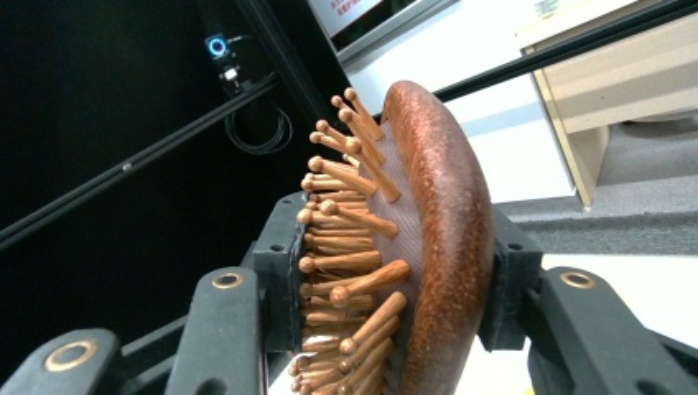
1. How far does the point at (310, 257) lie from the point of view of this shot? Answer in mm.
90 mm
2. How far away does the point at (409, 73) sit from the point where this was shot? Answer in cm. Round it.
141 cm
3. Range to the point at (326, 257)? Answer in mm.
92 mm
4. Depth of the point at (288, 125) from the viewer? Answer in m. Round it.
1.48 m
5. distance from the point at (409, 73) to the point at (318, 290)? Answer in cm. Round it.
145 cm
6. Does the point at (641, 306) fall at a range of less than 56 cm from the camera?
Yep
